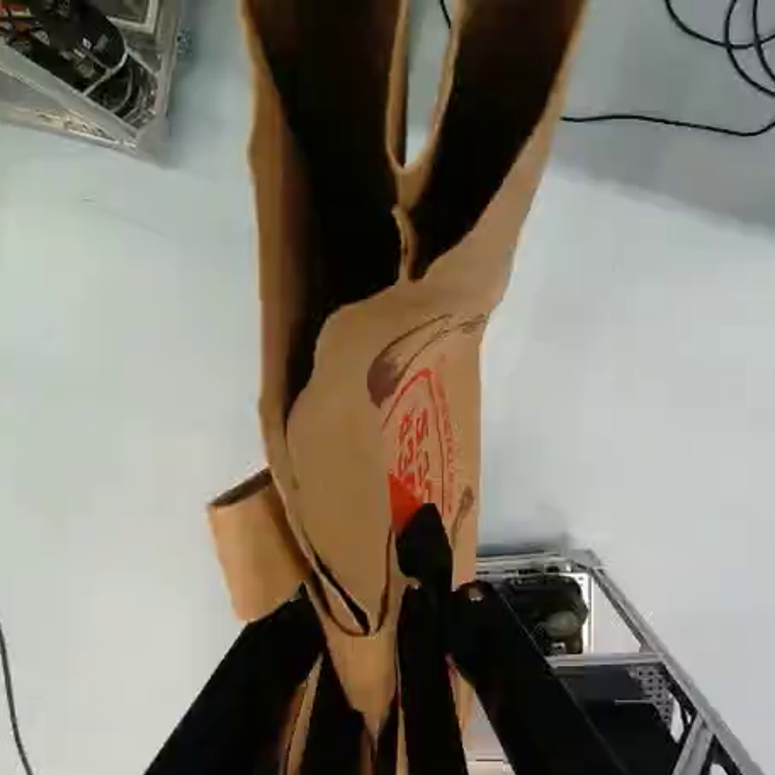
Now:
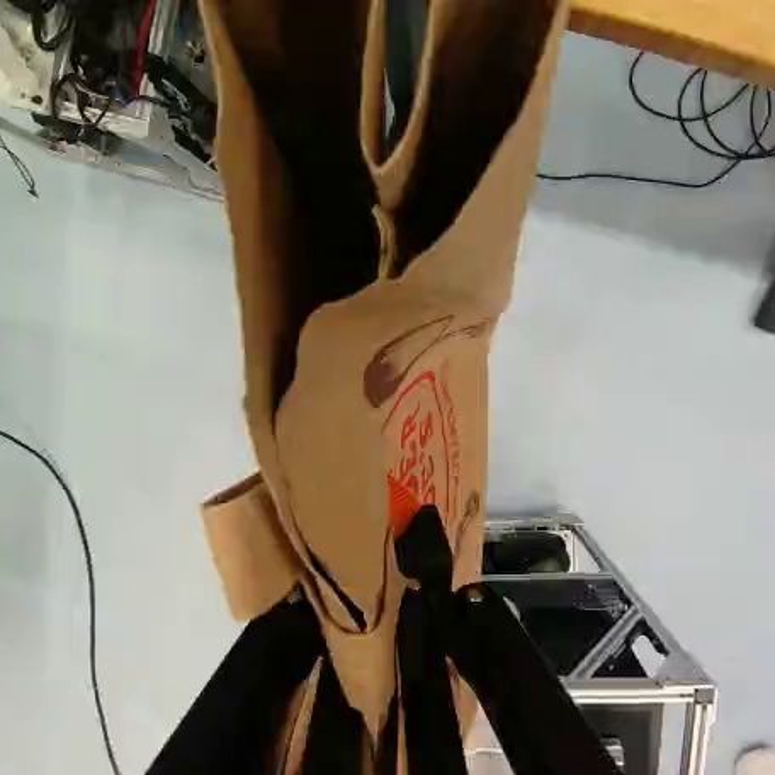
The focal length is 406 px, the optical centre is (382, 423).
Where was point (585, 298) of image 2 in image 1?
[605, 280]
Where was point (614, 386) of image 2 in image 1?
[638, 392]
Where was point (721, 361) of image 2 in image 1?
[767, 359]
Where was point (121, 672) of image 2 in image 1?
[48, 737]
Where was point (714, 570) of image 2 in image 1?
[745, 604]
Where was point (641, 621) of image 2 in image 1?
[711, 738]
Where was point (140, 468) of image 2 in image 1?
[44, 503]
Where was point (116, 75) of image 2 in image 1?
out of view
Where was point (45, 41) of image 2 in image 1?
out of view
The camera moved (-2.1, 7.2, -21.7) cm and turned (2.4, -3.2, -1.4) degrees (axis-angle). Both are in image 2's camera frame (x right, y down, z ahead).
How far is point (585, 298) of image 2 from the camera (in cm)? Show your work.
In image 1: (605, 280)
Lens distortion: small
With the camera's turn undone = (605, 280) rotated by (-2.4, 3.2, 1.4) degrees = (635, 300)
Shift in x = 635 − 585 = 50 px
Pixels from centre = 635 − 382 = 253 px
Depth = (focal length × move right − pixels from centre × move ahead) / shift = (406 × (-2.1) − 253 × (-21.7)) / 50 = (-852.6 − (-5490.1)) / 50 = 4637.5 / 50 = 92.8 cm
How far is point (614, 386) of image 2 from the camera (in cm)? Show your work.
In image 1: (638, 392)
Lens distortion: small
With the camera's turn undone = (638, 392) rotated by (-2.4, 3.2, 1.4) degrees = (671, 415)
Shift in x = 671 − 614 = 57 px
Pixels from centre = 671 − 382 = 289 px
Depth = (focal length × move right − pixels from centre × move ahead) / shift = (406 × (-2.1) − 289 × (-21.7)) / 57 = (-852.6 − (-6271.3)) / 57 = 5418.7 / 57 = 95.1 cm
